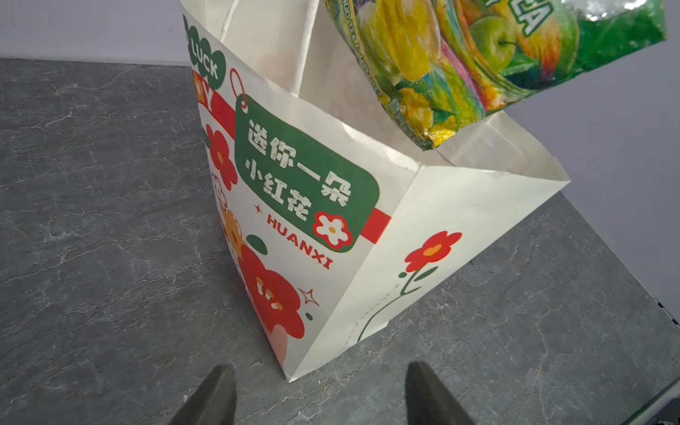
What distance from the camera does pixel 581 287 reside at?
56.0cm

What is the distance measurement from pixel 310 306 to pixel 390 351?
19.7 cm

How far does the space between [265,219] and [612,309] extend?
62.9 centimetres

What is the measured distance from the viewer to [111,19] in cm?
47.3

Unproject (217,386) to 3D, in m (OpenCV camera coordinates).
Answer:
(-0.032, 0.043, 0.078)

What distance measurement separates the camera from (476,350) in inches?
16.62

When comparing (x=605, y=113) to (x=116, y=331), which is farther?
(x=605, y=113)

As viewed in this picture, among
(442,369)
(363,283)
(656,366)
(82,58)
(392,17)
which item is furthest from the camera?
(656,366)

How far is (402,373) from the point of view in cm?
37.0

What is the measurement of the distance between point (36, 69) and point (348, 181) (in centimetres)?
58.1

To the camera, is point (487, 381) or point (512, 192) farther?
point (487, 381)

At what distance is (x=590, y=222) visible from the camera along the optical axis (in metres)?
0.739

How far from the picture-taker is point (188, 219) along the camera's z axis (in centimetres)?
38.3

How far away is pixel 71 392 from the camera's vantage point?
0.258 m

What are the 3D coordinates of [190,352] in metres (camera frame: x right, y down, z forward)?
(-0.155, 0.134, 0.306)

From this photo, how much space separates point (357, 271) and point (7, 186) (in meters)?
0.431

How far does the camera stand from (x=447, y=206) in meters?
0.166

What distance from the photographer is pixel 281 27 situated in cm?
23.8

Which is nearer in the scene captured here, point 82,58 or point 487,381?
point 487,381

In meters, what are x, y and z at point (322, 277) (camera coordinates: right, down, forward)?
(-0.012, 0.040, 0.203)

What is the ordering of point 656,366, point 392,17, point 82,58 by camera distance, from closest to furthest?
point 392,17 < point 82,58 < point 656,366

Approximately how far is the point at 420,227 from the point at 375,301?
8.7cm

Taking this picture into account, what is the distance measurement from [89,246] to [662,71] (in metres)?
0.975
